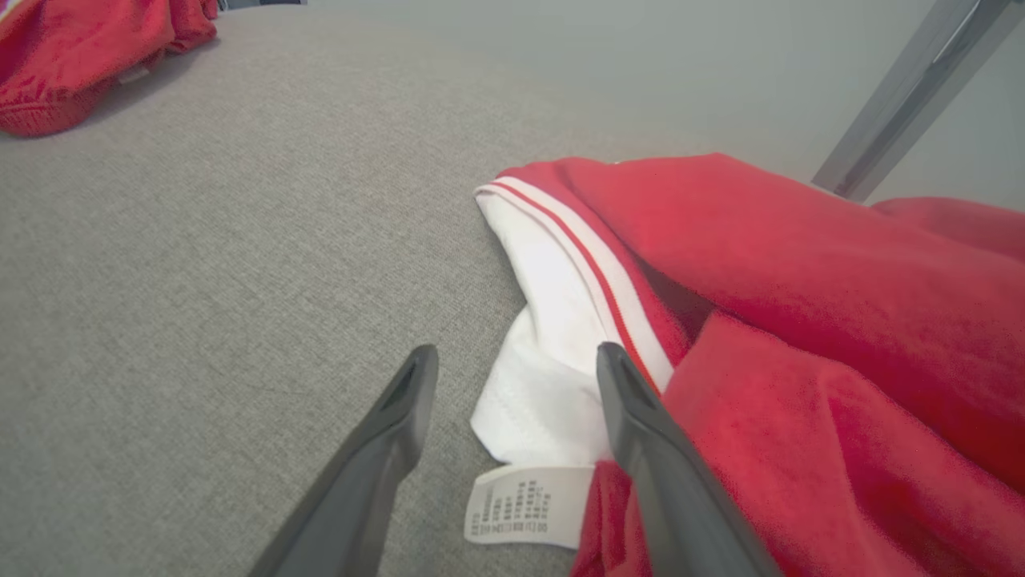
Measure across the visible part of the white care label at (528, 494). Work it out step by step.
Real size ~ 2.0 cm
Edge pixels: (526, 542), (530, 467)
Apparent size = sqrt((530 - 526)**2 + (542 - 467)**2) = 75 px
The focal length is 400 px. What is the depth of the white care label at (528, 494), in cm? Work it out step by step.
Depth = focal length * real size / apparent size = 400 * 2.0 / 75 = 10.7 cm
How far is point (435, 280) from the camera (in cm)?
16.3
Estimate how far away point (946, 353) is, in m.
0.07
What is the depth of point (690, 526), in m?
0.06
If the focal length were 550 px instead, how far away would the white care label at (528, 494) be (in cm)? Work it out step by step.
Depth = focal length * real size / apparent size = 550 * 2.0 / 75 = 14.7 cm
